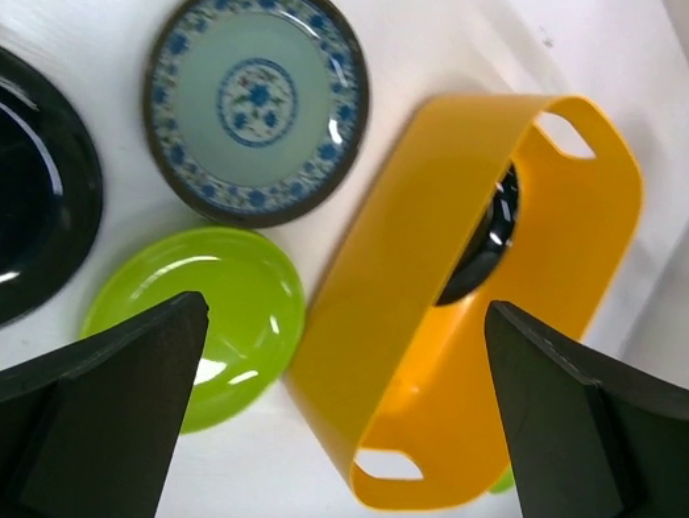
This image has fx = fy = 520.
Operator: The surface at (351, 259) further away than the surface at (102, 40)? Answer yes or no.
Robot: yes
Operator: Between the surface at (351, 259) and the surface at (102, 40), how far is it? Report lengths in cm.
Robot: approximately 20.2 cm
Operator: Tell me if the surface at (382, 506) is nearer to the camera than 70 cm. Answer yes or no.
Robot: yes
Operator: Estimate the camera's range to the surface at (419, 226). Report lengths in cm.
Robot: approximately 33.3 cm
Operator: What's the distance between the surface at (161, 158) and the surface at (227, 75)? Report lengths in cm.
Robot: approximately 6.4 cm
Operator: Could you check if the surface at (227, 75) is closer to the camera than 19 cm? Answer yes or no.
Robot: no
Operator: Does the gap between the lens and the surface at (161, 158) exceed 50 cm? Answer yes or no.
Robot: no
